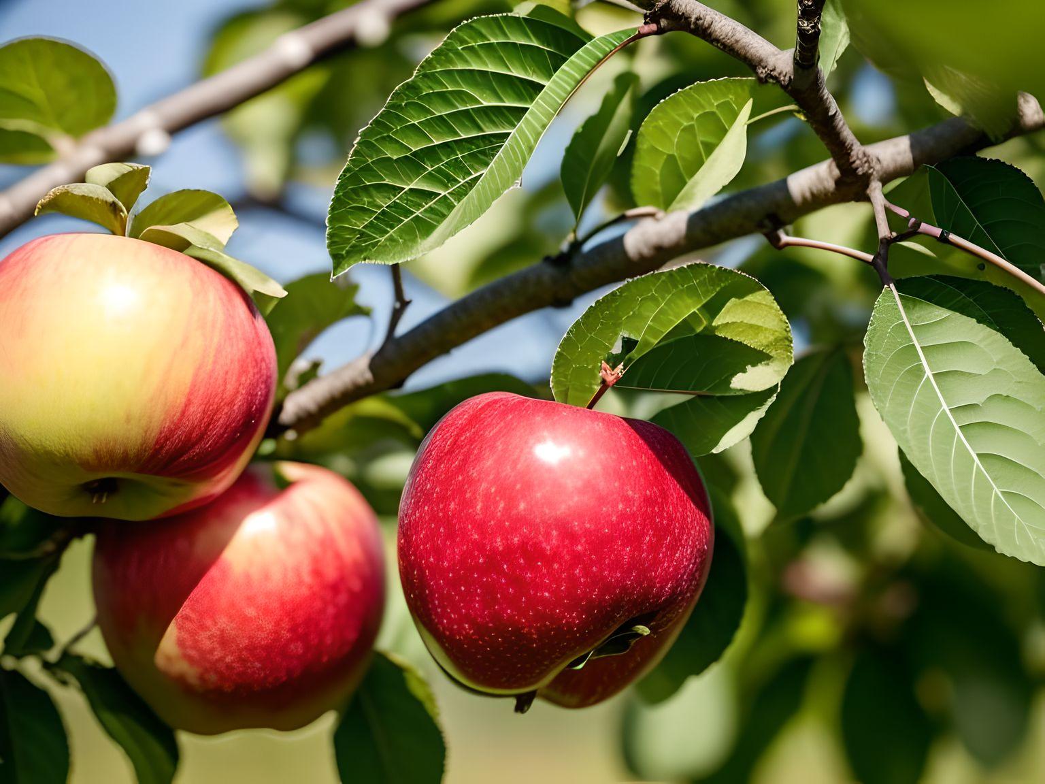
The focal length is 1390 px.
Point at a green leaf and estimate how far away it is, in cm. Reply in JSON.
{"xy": [454, 136], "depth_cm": 33.5}
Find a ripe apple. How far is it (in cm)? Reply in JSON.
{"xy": [552, 546], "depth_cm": 33.8}
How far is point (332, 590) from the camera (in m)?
0.423
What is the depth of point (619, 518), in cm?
34.1
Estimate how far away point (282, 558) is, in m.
0.415
